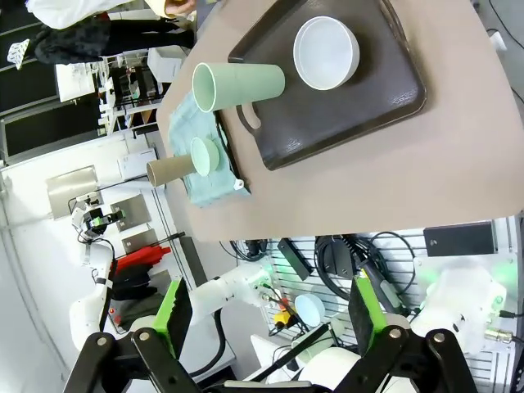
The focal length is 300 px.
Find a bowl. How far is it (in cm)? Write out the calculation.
Pixel: (205, 151)
Edges: (205, 138), (205, 176)
Apparent size = 176 - 138 = 38 px
Real size ~ 10.8 cm
Distance = focal length * real size / apparent size = 300 * 10.8 / 38 = 85.3 cm
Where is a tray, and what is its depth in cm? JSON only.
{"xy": [306, 120], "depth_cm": 53.8}
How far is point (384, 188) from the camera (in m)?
0.46
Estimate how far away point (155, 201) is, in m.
4.11
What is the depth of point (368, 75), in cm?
40.4
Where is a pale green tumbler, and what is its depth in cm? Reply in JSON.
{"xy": [223, 85], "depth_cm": 45.4}
